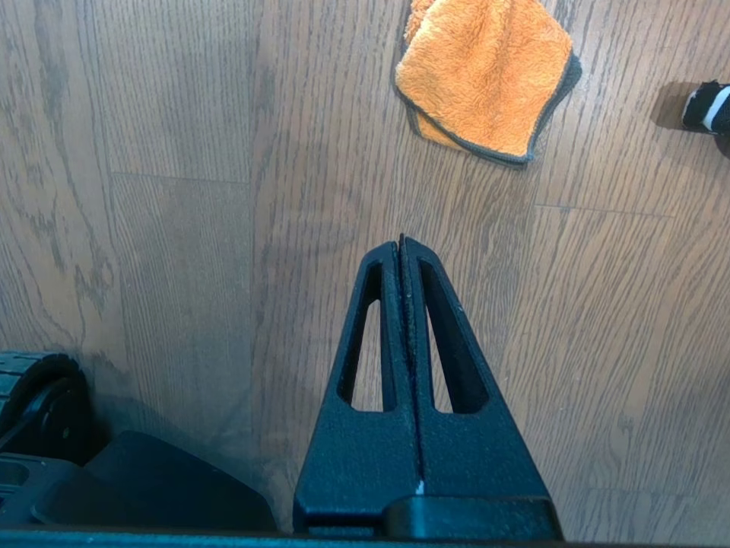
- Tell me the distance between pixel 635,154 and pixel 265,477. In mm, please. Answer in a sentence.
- The distance is about 501 millimeters.
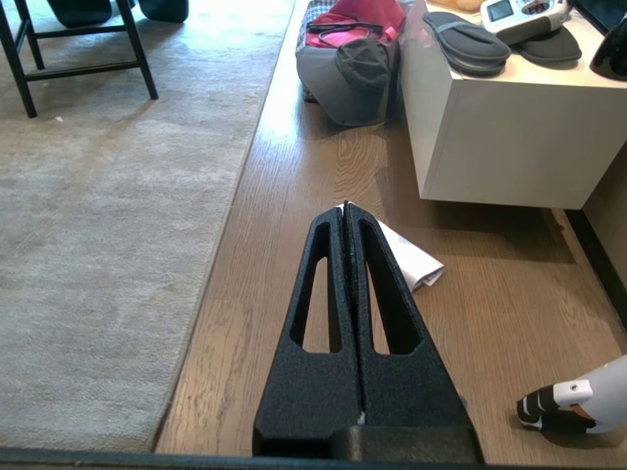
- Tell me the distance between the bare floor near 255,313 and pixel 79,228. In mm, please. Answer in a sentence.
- The distance is about 520 millimeters.
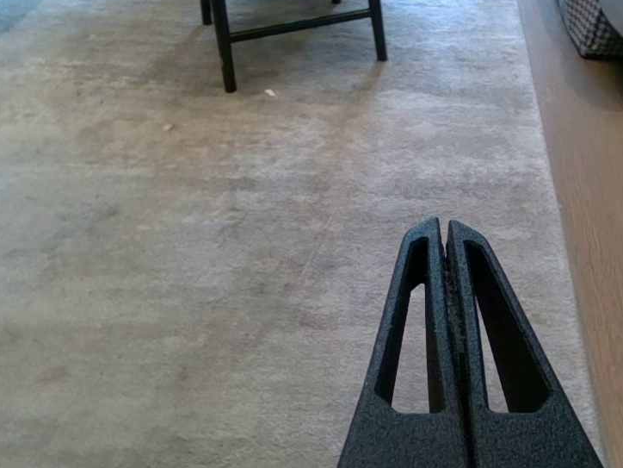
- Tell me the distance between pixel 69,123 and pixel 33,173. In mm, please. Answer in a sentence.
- The distance is about 180 millimeters.
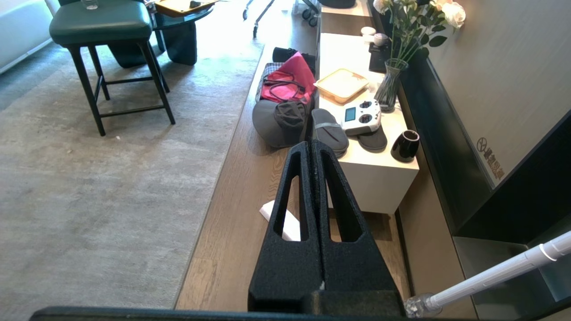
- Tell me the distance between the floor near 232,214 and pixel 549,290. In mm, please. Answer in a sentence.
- The distance is about 1152 millimeters.
